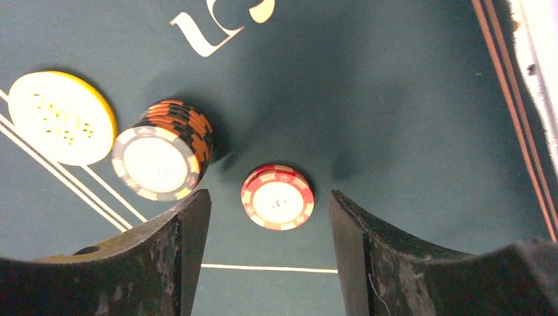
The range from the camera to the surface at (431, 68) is 0.131 m.
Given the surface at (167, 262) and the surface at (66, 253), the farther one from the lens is the surface at (66, 253).
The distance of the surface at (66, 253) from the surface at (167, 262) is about 0.158 m.
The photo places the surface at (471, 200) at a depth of 0.165 m.
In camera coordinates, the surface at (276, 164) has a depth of 0.158 m.
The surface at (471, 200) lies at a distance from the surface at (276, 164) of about 0.116 m.
